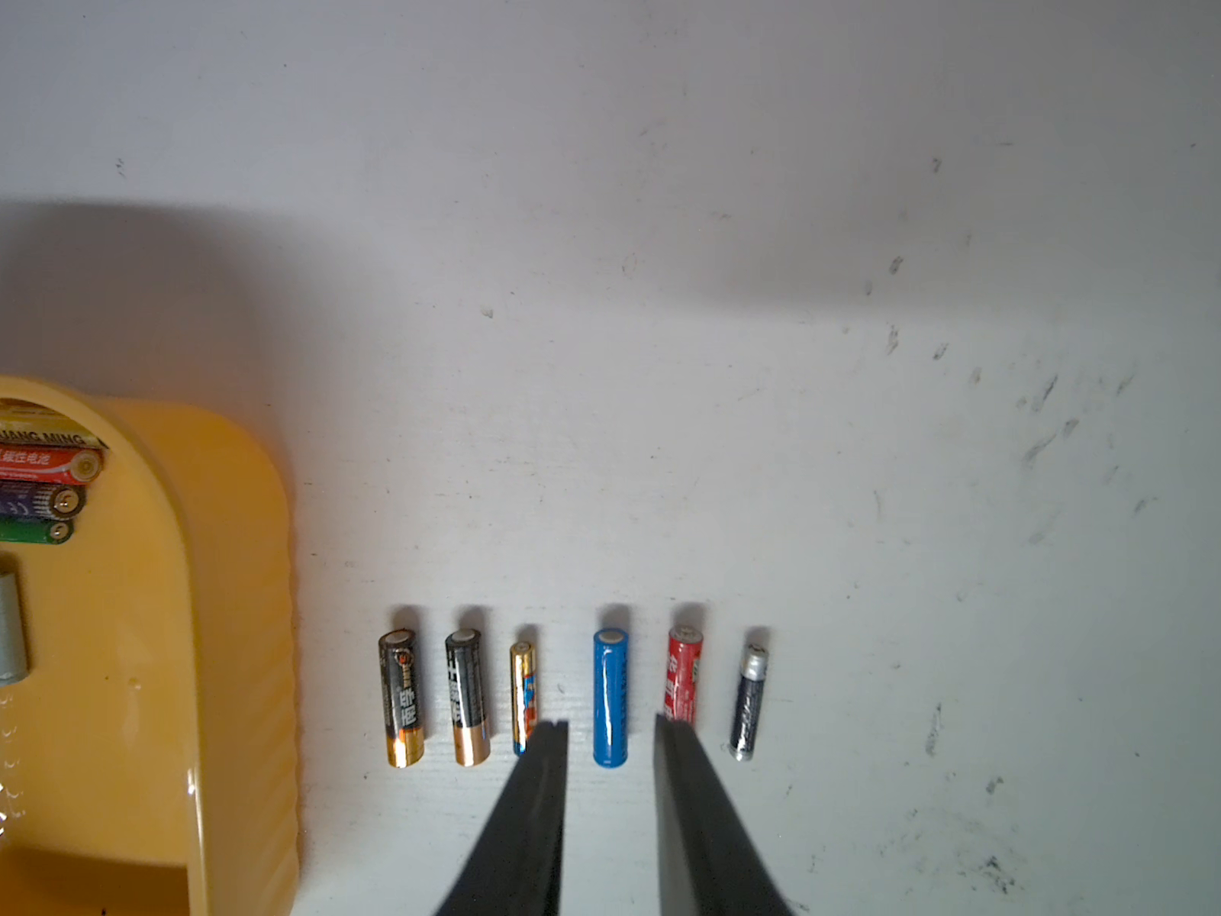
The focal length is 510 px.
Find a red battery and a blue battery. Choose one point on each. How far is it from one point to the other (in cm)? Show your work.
Red battery: pixel (682, 669), depth ≈ 19.3 cm
Blue battery: pixel (611, 640), depth ≈ 19.6 cm
Gap across the image ≈ 2.8 cm
Depth gap = 19.6 - 19.3 = 0.3 cm
Straight-line distance = √(gap across the image² + depth gap²) = √(2.8² + 0.3²) = 2.8 cm
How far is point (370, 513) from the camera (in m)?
0.203
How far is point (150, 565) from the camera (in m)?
0.207
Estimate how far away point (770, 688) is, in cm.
20.6
